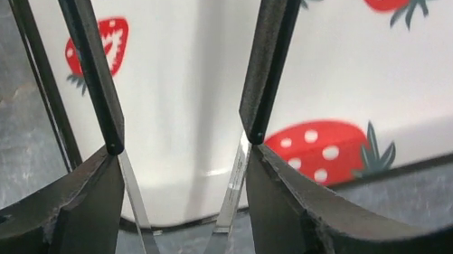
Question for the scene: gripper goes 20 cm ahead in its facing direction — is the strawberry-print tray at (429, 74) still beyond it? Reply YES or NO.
NO.
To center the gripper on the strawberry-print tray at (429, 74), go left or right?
right
